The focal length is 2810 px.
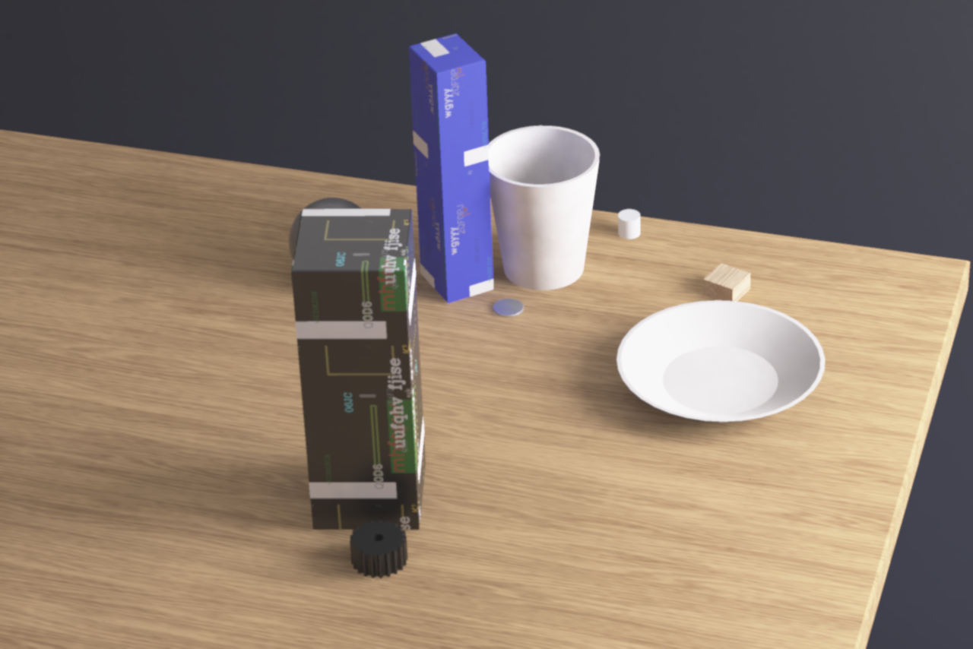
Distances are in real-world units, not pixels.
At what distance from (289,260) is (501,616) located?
451mm

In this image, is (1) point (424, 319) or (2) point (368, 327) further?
(1) point (424, 319)

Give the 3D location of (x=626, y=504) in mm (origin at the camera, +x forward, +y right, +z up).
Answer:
(1894, 95, -121)

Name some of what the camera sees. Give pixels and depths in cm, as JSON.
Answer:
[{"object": "plate", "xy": [721, 361], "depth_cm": 201.8}, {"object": "coin", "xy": [508, 308], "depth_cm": 208.6}]

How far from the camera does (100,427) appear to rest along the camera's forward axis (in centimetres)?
198.3

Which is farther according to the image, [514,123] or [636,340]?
[514,123]

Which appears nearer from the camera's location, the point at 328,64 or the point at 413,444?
the point at 413,444

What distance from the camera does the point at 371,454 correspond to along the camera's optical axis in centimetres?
184.2

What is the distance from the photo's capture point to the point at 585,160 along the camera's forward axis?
6.884ft

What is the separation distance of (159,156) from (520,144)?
339 mm

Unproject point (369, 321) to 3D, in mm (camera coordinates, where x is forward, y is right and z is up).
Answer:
(1781, -74, 2)

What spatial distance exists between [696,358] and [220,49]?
0.798m

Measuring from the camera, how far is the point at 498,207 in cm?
207.6

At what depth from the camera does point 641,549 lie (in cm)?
185.4

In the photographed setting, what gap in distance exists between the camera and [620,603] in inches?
71.28

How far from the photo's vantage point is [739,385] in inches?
78.49

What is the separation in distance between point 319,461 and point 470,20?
0.799 m

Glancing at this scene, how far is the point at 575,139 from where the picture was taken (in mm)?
2101
